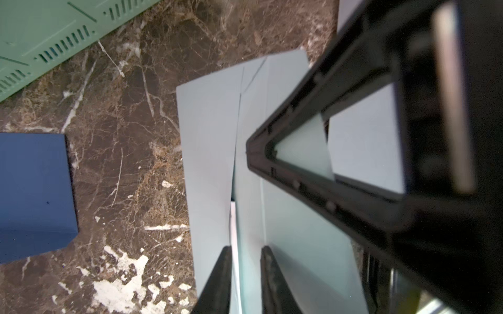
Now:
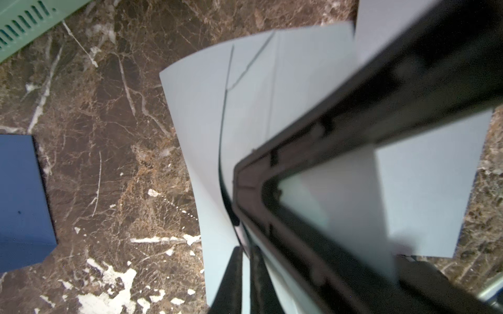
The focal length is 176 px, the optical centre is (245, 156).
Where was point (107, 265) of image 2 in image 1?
[122, 252]
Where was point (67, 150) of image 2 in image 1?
[94, 146]
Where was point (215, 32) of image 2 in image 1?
[222, 48]
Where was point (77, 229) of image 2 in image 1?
[97, 218]
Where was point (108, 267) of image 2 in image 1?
[123, 254]
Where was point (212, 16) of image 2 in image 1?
[219, 35]
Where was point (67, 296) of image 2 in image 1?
[84, 283]
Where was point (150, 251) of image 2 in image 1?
[162, 238]
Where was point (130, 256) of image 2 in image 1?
[143, 243]
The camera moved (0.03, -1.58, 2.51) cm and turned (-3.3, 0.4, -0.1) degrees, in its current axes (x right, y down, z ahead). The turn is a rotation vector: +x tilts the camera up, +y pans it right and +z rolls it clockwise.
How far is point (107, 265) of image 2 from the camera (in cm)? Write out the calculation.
Match in image 1: (122, 252)
Lens distortion: small, but non-square pixels can throw off triangulation
Depth by eye ≈ 18.9 cm
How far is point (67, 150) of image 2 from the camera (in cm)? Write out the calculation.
Match in image 1: (94, 146)
Lens distortion: small
Corrected for the turn = (94, 146) rotated by (3.3, -0.4, 0.1) degrees = (91, 135)
Disparity in x = 91 - 67 = 24 px
Pixels from centre = 91 - 245 = -154 px
Depth = (focal length · move right - pixels from centre · move ahead) / disparity = (176 · 0.03 - (-154) · 2.51) / 24 = (5.28 - (-386.54)) / 24 = 391.82 / 24 = 16.3 cm
